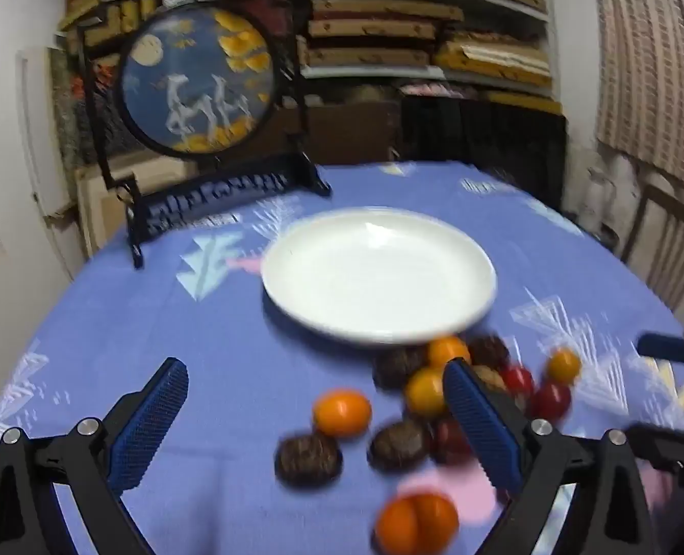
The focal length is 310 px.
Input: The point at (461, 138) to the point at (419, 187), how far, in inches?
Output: 31.2 in
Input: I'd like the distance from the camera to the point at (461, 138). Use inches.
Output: 47.6 in
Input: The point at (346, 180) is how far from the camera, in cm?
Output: 69.2 cm
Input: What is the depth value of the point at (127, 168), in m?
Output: 1.075 m
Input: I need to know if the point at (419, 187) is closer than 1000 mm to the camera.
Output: Yes
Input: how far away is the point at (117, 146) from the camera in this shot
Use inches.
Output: 41.2 in
